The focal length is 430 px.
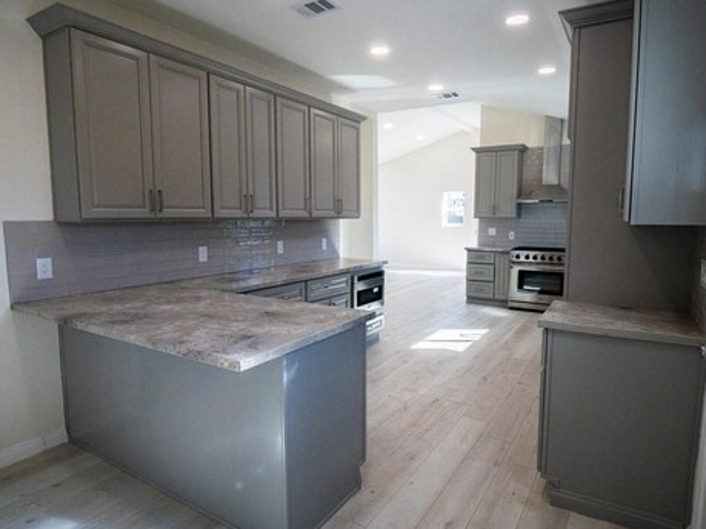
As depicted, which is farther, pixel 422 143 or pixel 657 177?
pixel 422 143

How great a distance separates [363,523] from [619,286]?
1.71 m

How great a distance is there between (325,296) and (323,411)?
1.91 m

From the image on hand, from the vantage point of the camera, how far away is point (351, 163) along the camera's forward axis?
14.8 ft

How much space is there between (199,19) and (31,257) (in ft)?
6.13

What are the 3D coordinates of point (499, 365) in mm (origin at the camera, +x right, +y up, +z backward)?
(1333, -916, -3892)

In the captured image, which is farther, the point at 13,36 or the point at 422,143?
the point at 422,143

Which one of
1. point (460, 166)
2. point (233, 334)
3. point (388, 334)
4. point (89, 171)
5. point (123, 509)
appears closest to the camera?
point (233, 334)

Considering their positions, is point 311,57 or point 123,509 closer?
point 123,509

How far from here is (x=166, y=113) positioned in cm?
275

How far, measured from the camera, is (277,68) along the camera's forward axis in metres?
3.96

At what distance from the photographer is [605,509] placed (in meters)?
1.88

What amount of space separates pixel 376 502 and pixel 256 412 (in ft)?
2.60

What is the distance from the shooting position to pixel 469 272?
6704 mm

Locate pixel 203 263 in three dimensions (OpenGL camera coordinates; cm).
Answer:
(-118, 1, -345)

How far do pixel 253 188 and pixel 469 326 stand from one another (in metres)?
3.24

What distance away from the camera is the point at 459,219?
36.7 ft

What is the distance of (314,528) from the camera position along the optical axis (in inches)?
72.0

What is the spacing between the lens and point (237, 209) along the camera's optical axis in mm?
3284

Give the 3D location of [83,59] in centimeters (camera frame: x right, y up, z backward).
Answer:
(-142, 109, -234)

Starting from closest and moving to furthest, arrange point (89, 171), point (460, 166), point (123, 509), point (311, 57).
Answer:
point (123, 509), point (89, 171), point (311, 57), point (460, 166)

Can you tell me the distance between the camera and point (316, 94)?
4541mm

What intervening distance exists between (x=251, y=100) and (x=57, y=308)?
1956 millimetres
